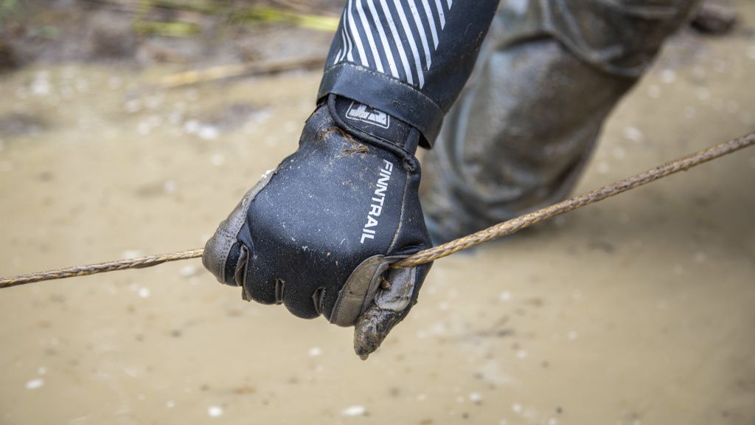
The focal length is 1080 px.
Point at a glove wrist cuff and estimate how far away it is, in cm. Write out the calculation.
Position in the image: (376, 128)
Edges: (326, 100), (416, 150)
Apparent size = √((416 − 326)² + (150 − 100)²) = 103 px
Actual size ≈ 6.0 cm
Distance from the camera = focal length × actual size / apparent size = 1080 × 6.0 / 103 = 62.9 cm
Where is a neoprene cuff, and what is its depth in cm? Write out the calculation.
Position in the image: (385, 97)
Edges: (326, 70), (442, 122)
Apparent size = √((442 − 326)² + (122 − 70)²) = 127 px
Actual size ≈ 7.4 cm
Distance from the camera = focal length × actual size / apparent size = 1080 × 7.4 / 127 = 62.9 cm
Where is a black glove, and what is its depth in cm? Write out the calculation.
Position in the image: (332, 226)
Edges: (290, 310), (385, 115)
Apparent size = √((385 − 290)² + (310 − 115)²) = 217 px
Actual size ≈ 12.4 cm
Distance from the camera = focal length × actual size / apparent size = 1080 × 12.4 / 217 = 61.7 cm
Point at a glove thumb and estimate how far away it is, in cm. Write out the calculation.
Position in the image: (386, 309)
Edges: (356, 354), (414, 268)
Apparent size = √((414 − 356)² + (354 − 268)²) = 104 px
Actual size ≈ 5.9 cm
Distance from the camera = focal length × actual size / apparent size = 1080 × 5.9 / 104 = 61.3 cm
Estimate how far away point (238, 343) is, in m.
0.830
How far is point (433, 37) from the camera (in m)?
0.630
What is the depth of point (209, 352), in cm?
82.0
